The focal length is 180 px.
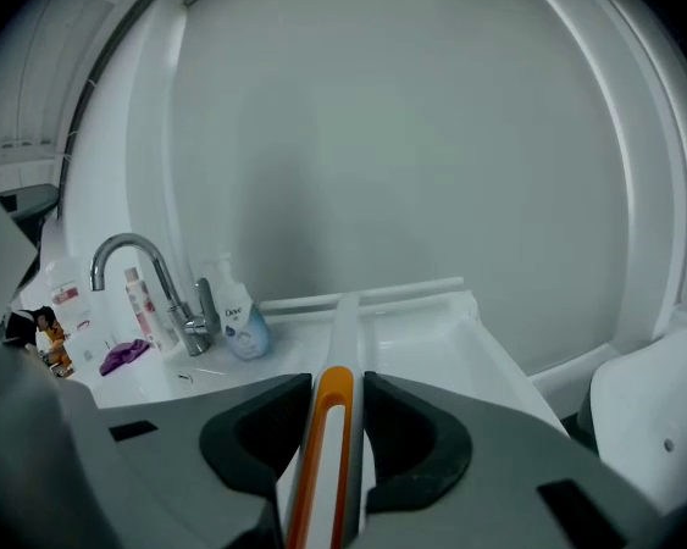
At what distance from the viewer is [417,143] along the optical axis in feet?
1.01

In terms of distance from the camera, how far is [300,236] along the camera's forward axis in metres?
0.40

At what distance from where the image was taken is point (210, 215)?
433mm

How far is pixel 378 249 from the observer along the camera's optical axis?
375 mm

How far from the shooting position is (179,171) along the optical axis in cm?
42.4

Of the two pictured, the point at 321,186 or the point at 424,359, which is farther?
the point at 321,186

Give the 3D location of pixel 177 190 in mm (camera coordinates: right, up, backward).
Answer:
(-530, 276, -443)

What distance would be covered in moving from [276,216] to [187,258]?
0.38 metres

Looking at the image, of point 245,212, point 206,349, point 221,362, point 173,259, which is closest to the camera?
point 221,362

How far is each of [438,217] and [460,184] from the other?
81mm

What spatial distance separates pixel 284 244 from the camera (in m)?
0.41

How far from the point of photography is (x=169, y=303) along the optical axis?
268mm

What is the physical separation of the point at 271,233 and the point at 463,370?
444mm

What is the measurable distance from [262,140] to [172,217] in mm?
405

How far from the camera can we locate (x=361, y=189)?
0.35 metres

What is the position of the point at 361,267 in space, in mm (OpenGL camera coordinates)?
(39, 14, -391)

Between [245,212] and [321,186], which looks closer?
[321,186]

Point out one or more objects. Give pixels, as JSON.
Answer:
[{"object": "squeegee", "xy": [344, 328]}]
